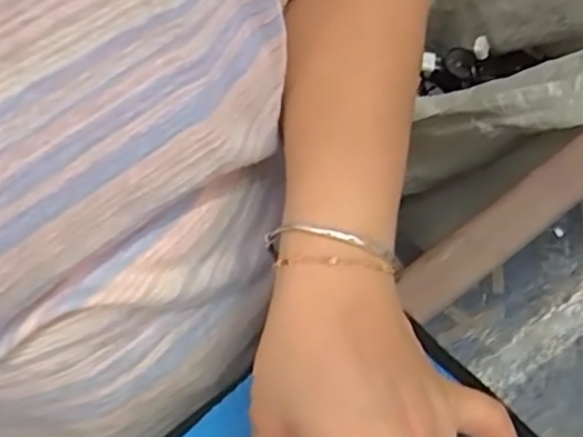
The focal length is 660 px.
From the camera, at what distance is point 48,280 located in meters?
0.276

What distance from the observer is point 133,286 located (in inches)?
12.08

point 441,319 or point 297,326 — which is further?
point 441,319

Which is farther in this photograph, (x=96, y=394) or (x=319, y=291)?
(x=96, y=394)

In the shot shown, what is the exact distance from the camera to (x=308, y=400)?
0.867 feet

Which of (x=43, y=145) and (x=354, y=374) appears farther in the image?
(x=354, y=374)

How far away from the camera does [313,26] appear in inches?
12.70

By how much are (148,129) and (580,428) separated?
0.262 metres

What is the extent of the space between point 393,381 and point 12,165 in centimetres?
16.5

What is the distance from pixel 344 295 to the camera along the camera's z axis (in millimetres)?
275

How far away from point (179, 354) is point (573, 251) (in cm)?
22.7

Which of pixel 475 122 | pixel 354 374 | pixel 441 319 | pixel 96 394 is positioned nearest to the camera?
pixel 354 374

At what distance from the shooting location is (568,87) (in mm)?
444

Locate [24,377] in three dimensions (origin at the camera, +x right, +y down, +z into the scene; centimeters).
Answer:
(-12.1, 7.2, 31.0)

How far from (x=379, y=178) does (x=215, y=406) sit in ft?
0.458

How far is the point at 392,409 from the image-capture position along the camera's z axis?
0.262 metres

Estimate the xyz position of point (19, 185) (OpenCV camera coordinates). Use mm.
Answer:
(-96, -12, 236)

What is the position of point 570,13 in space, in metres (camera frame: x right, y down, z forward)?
(0.294, -0.216, 0.682)

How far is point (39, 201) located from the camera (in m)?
0.243

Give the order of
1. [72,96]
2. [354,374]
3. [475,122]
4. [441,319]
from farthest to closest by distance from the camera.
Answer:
[475,122]
[441,319]
[354,374]
[72,96]

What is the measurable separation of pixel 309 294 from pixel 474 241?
13.9 centimetres

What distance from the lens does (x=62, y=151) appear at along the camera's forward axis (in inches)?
9.40

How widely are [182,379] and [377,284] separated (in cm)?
13.0
